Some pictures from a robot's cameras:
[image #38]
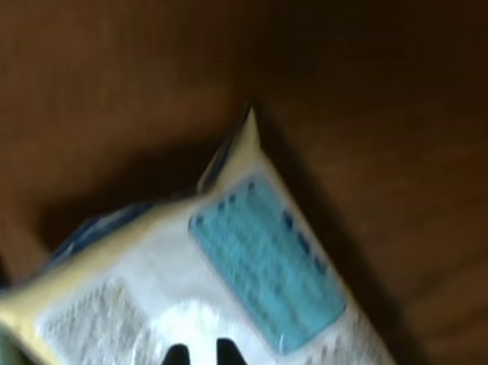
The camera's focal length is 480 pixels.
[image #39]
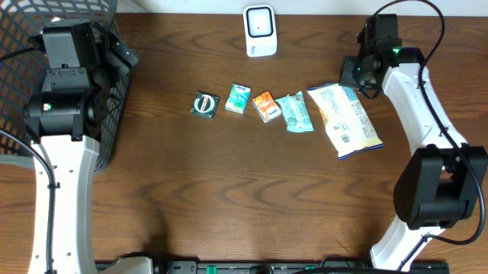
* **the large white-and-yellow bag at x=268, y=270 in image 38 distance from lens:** 162 millimeters
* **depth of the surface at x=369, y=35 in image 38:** 216 millimeters
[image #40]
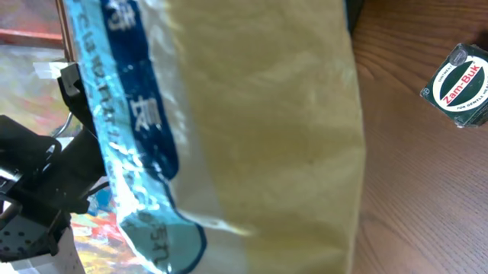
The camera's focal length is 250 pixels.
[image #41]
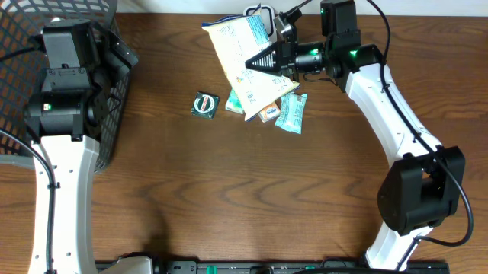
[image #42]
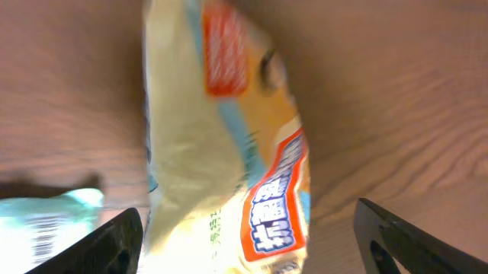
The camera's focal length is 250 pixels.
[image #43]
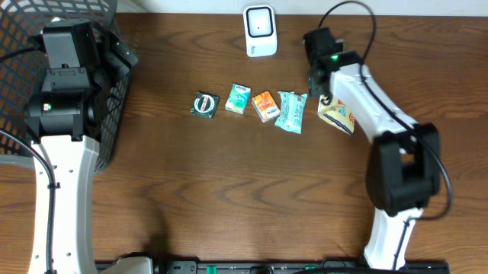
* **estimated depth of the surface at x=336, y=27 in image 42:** 221 millimeters
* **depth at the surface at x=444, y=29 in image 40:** 282 millimeters
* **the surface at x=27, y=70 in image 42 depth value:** 145 millimeters
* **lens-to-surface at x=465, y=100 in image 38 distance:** 217 millimeters
